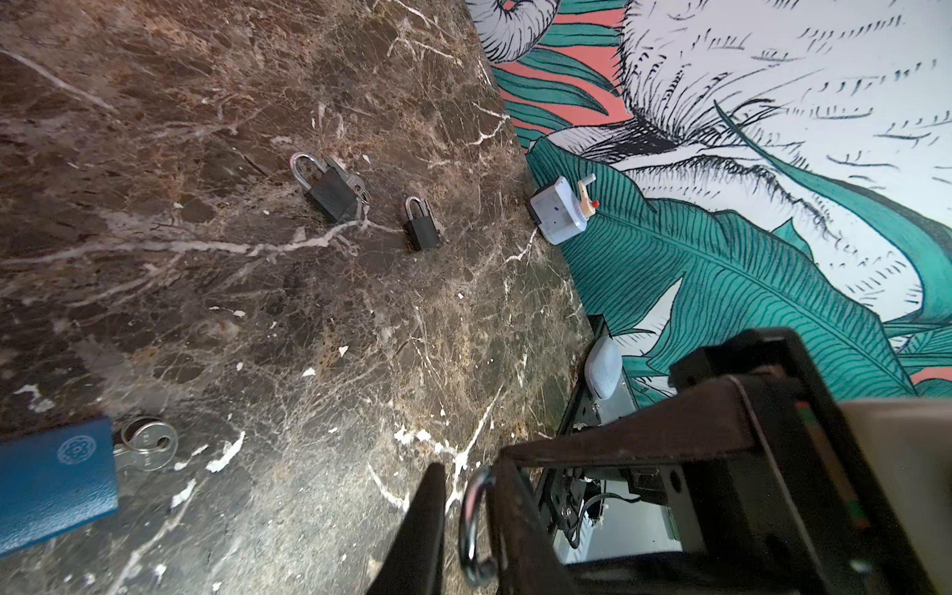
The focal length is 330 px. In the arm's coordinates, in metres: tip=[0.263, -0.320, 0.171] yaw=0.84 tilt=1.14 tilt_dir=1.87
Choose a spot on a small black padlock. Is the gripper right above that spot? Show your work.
Small black padlock: pixel (421, 228)
Going straight down, the gripper lands at: (252, 467)
Gap right in the image: about 0.098 m
Gap up in the image: about 0.191 m
Image right, in the arm's axes = (cos(yaw), sin(yaw)) = (cos(0.84), sin(0.84)) = (0.667, 0.745)
Image up, in the arm's axes = (-sin(yaw), cos(yaw)) = (-0.745, 0.667)
Move = gap right * image right + gap up * image up = 0.098 * (0.667, 0.745) + 0.191 * (-0.745, 0.667) = (-0.077, 0.200) m
Target = tip + move = (0.263, -0.320) + (-0.077, 0.200) = (0.186, -0.120) m
Distance to move = sqrt((-0.077)^2 + 0.200^2) = 0.214 m
Lined up (within 0.02 m)? 0.214 >= 0.02, so no
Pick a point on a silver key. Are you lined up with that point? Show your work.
Silver key: pixel (147, 449)
Going straight down, the gripper lands at: (252, 467)
Gap right in the image: about -0.050 m
Gap up in the image: about 0.009 m
Image right, in the arm's axes = (cos(yaw), sin(yaw)) = (cos(0.84), sin(0.84)) = (0.667, 0.745)
Image up, in the arm's axes = (-sin(yaw), cos(yaw)) = (-0.745, 0.667)
Move = gap right * image right + gap up * image up = -0.050 * (0.667, 0.745) + 0.009 * (-0.745, 0.667) = (-0.040, -0.031) m
Target = tip + move = (0.263, -0.320) + (-0.040, -0.031) = (0.223, -0.351) m
Distance to move = sqrt((-0.040)^2 + (-0.031)^2) = 0.051 m
Lined up (within 0.02 m)? 0.051 >= 0.02, so no
